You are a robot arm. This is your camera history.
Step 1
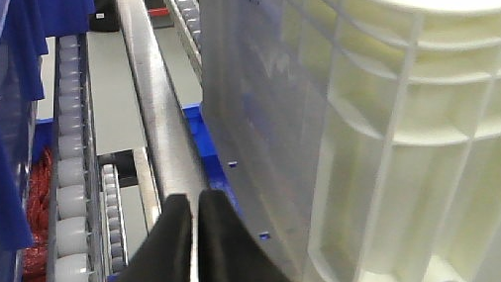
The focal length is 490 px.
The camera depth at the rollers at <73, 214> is 387 millimetres.
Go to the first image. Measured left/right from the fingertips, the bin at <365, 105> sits 68 millimetres to the right.
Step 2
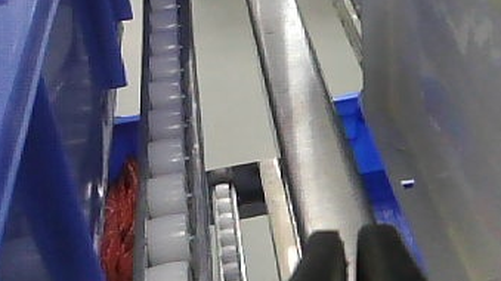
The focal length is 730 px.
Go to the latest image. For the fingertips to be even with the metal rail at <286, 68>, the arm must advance 307 millimetres.
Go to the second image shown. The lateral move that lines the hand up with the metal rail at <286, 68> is 33 millimetres to the left.
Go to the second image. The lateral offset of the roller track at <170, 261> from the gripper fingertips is 92 millimetres to the left.
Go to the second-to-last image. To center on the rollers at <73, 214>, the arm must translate left.
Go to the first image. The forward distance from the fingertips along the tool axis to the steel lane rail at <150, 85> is 334 millimetres.
